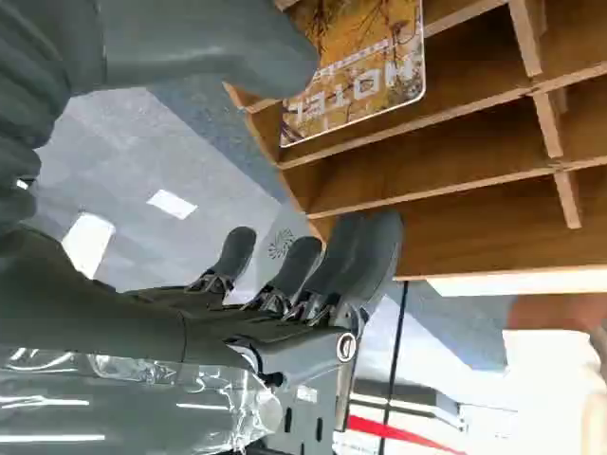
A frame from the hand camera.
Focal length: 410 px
Query: Which is farther away in this picture, the surface at <537, 326> or the surface at <434, 70>?
Result: the surface at <537, 326>
Query: Which is farther away in this picture, the surface at <519, 135> or the surface at <570, 330>?
Result: the surface at <570, 330>
Query: Which is farther away in this picture, the surface at <602, 196> or the surface at <422, 20>?
Result: the surface at <602, 196>
Query: Would the surface at <510, 52> be more than 6 inches from the camera in this shot? (yes/no)
Result: no
Query: How far are the surface at <434, 70> and the surface at <422, 20> from each other?
Result: 1 inch
Query: If I drew a straight line from the surface at <537, 326> to the surface at <519, 135>, how long would it be?
Result: 18 inches
Query: What's the distance between the surface at <570, 330> and the surface at <510, 52>?
Result: 19 inches
